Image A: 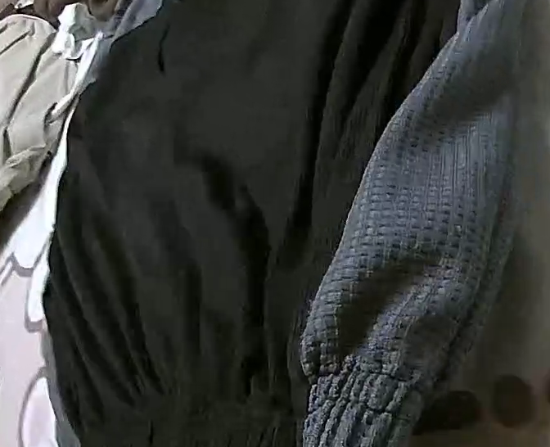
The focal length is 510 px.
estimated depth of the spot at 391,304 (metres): 0.106
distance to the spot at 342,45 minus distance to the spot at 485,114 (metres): 0.071
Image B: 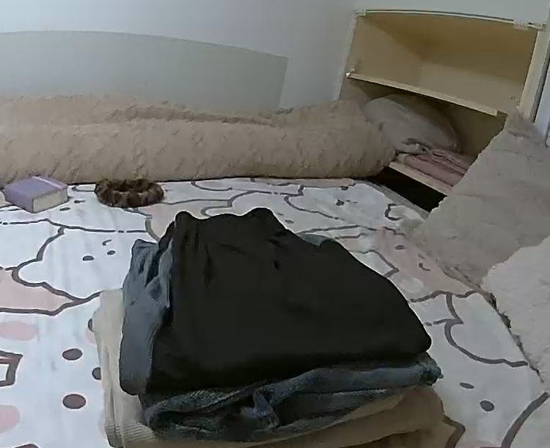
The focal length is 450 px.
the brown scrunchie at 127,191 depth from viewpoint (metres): 1.002
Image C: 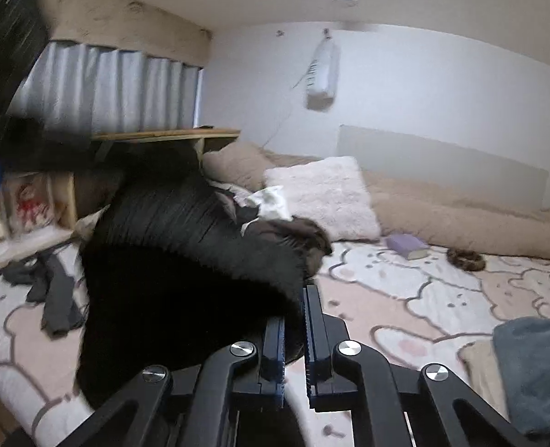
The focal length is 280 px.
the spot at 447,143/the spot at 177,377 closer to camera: spot at 177,377
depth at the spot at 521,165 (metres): 0.988
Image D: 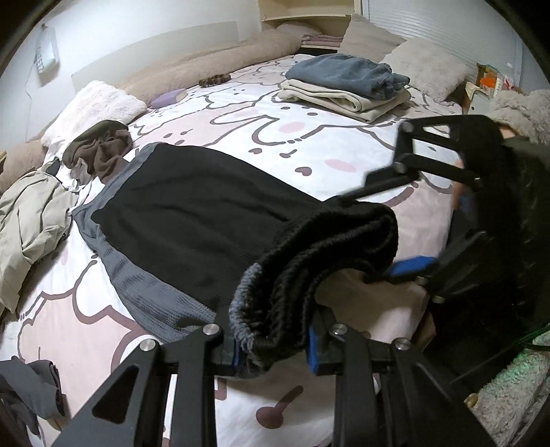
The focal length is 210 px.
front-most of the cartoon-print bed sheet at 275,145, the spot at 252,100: cartoon-print bed sheet at 275,145
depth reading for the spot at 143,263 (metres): 0.188
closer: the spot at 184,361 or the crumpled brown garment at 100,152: spot at 184,361
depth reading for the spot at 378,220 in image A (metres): 0.112
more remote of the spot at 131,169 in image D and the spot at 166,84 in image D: spot at 166,84 in image D
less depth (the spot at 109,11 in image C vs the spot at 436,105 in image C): spot at 109,11 in image C
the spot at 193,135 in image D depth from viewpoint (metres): 0.410
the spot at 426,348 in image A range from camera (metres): 0.098
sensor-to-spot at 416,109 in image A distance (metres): 0.124
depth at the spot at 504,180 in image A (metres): 0.117
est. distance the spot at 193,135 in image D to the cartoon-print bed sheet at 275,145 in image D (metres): 0.209
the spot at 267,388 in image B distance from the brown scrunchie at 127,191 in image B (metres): 0.784
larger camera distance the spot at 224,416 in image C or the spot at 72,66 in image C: spot at 72,66 in image C
